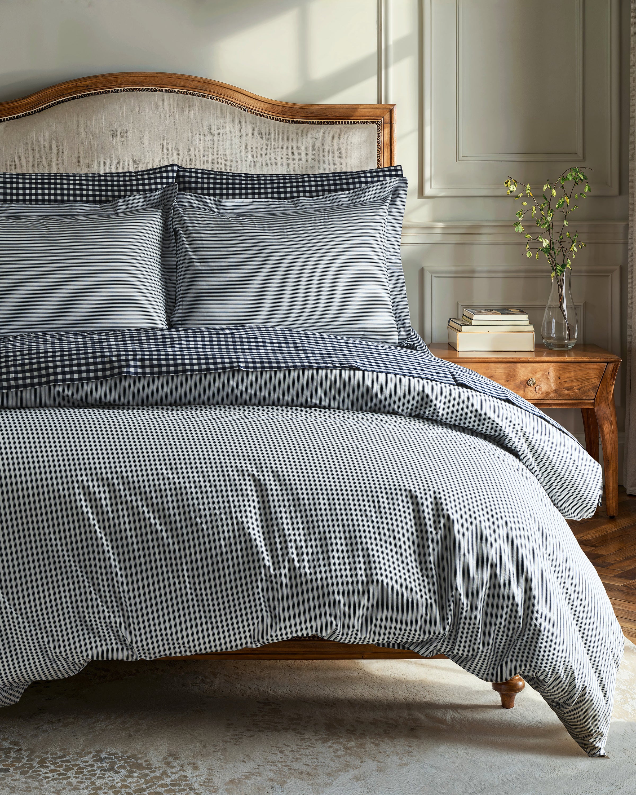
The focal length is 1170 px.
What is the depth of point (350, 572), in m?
2.347
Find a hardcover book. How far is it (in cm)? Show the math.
Location: (487, 326)
Endpoints: (448, 324), (533, 327)
Size in the image = sqrt((533 - 448)^2 + (327 - 324)^2) = 85 px
Real size ≈ 27.3 cm
Distance = focal length * real size / size in the image = 1170 * 27.3 / 85 = 375.8 cm
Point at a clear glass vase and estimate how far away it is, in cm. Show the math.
Location: (560, 316)
Endpoints: (558, 350), (566, 268)
Size in the image = sqrt((566 - 558)^2 + (350 - 268)^2) = 82 px
Real size ≈ 27.1 cm
Distance = focal length * real size / size in the image = 1170 * 27.1 / 82 = 386.7 cm
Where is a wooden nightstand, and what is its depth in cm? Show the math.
Location: (560, 390)
Endpoints: (434, 343), (617, 432)
Size in the image = sqrt((617 - 434)^2 + (432 - 343)^2) = 203 px
Real size ≈ 64.0 cm
Distance = focal length * real size / size in the image = 1170 * 64.0 / 203 = 368.9 cm
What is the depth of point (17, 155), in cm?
380.3
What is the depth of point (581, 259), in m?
4.068
